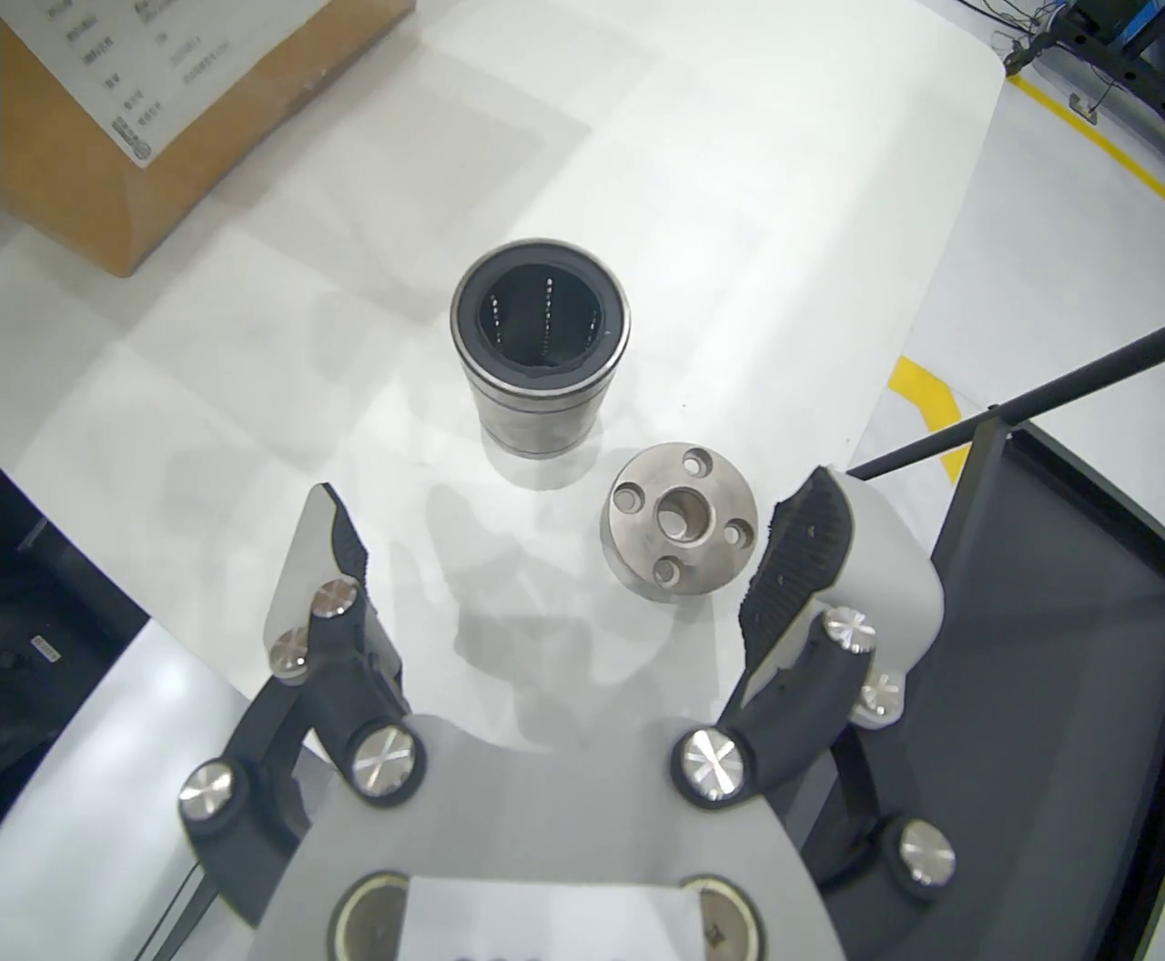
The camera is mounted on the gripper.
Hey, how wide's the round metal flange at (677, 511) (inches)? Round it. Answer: 2in
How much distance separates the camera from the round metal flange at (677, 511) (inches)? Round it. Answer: 7in
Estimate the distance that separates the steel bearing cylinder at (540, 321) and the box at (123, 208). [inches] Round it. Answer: 8in
